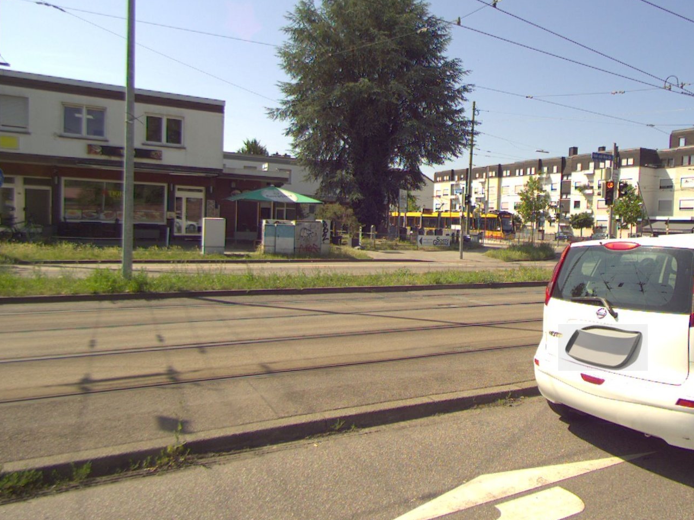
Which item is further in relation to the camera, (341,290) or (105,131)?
(105,131)

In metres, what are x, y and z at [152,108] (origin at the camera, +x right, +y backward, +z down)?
(-8.99, -26.12, -6.85)

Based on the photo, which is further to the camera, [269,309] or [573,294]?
[269,309]

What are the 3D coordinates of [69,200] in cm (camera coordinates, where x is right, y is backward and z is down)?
(-1505, -3130, -322)

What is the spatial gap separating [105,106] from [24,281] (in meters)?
17.8

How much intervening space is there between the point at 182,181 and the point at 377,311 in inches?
882

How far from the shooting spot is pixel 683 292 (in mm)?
3102

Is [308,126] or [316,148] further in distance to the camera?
[308,126]

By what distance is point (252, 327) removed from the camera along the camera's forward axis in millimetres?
7443

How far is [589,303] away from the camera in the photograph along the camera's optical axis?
3.61 m

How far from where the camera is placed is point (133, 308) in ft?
29.0

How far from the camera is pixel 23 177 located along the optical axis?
27.0 m

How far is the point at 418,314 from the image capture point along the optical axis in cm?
878

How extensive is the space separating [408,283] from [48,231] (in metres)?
16.5

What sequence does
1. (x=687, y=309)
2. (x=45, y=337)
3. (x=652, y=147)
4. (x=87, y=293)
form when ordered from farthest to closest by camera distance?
(x=652, y=147) > (x=87, y=293) > (x=45, y=337) > (x=687, y=309)

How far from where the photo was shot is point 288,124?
3929 cm

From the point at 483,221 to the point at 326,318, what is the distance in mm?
52877

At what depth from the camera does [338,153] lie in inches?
1578

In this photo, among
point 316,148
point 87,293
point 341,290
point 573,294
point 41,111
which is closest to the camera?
point 573,294

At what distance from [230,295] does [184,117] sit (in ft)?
61.5

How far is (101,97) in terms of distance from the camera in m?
25.3

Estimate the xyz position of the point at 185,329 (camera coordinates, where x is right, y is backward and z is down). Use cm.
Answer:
(-207, -728, 86)

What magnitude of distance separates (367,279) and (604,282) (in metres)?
8.15
